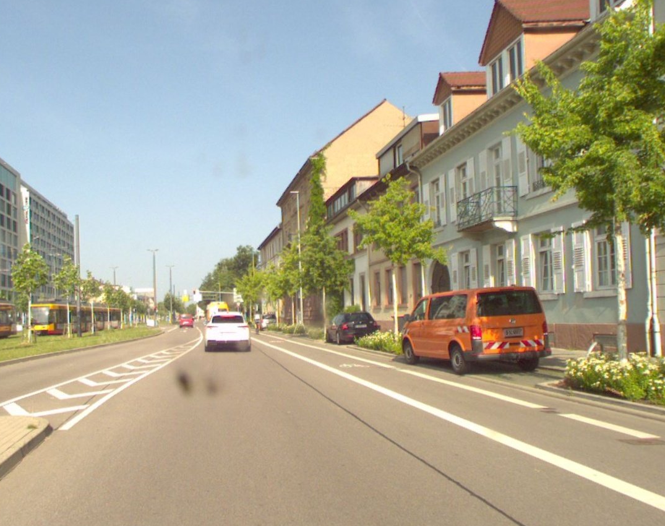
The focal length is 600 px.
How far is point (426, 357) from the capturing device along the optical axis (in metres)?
16.7

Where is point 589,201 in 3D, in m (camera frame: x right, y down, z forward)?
(4.11, -0.98, 11.46)

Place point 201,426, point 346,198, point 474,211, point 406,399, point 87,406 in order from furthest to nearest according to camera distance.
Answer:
point 346,198, point 474,211, point 406,399, point 87,406, point 201,426

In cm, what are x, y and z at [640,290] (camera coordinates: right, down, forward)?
(731, 75, 1697)

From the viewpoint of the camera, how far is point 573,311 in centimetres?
1948

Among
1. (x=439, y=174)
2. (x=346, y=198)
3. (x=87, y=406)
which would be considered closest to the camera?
(x=87, y=406)

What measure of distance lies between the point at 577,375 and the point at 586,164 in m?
3.47

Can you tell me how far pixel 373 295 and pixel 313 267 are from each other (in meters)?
5.31

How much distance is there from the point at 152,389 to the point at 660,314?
39.9ft

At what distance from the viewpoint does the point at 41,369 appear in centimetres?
1645

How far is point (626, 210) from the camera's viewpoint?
38.7 ft

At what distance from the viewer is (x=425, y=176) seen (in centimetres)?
3055

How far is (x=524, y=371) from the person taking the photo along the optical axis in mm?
15351

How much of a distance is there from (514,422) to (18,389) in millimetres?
9547

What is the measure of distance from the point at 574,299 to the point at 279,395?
11277 millimetres

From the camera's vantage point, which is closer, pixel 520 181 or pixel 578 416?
pixel 578 416

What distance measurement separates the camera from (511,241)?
22824 mm

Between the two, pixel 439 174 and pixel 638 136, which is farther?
pixel 439 174

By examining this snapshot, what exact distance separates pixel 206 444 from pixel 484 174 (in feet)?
65.3

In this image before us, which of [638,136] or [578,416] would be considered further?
[638,136]

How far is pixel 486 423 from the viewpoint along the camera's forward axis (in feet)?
28.9

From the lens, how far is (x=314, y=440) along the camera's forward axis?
7.25m

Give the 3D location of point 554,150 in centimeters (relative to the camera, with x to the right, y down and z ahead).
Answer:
(337, -173, 1083)
